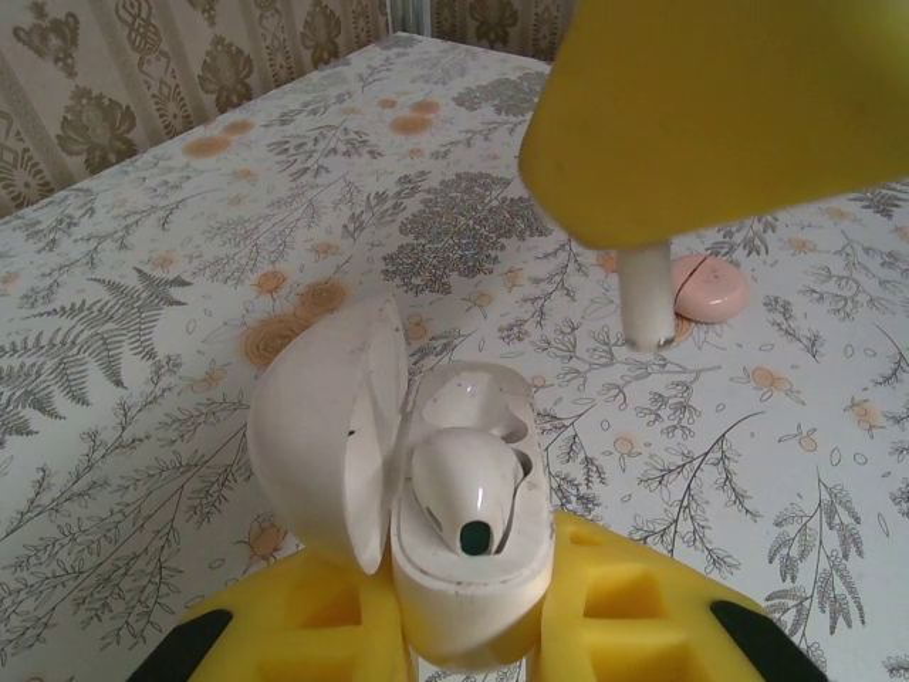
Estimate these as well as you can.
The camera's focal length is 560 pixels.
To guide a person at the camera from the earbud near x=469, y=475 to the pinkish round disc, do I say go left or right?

Right

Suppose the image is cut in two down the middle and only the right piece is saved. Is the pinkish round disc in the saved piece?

Yes

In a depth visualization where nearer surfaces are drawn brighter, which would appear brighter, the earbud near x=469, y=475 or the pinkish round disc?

The earbud

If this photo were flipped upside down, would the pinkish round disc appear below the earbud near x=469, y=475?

Yes

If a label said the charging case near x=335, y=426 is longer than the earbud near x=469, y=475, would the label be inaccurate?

No

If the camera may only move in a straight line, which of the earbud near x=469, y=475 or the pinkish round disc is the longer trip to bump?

The pinkish round disc

